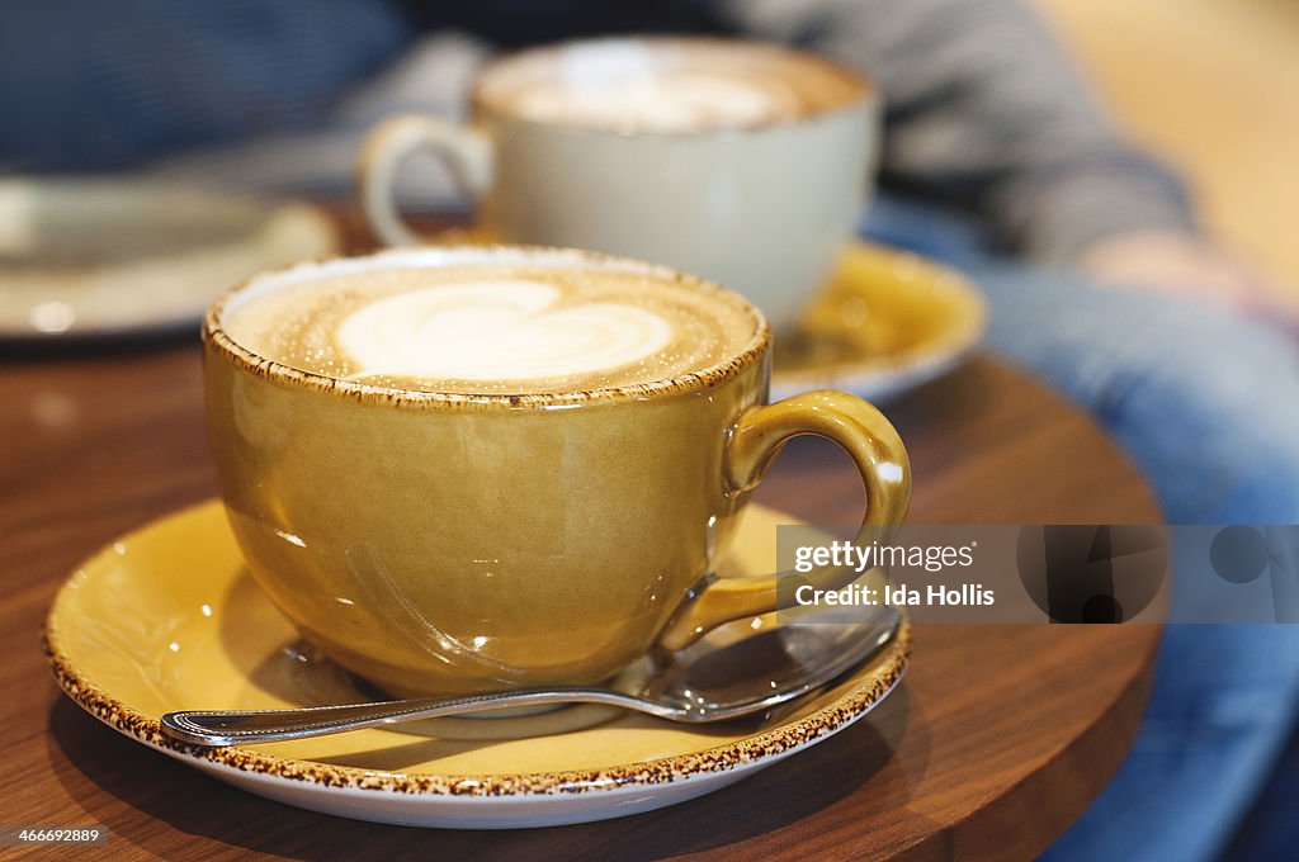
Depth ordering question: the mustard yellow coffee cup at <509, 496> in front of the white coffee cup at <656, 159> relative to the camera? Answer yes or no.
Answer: yes
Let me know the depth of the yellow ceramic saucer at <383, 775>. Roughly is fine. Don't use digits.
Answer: thirty-six centimetres
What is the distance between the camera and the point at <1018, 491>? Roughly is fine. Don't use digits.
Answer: fifty-two centimetres
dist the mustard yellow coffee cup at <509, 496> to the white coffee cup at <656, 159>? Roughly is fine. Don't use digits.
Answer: twenty-one centimetres
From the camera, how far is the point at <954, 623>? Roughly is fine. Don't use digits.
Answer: forty-six centimetres
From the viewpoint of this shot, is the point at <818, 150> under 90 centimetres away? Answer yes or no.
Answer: yes
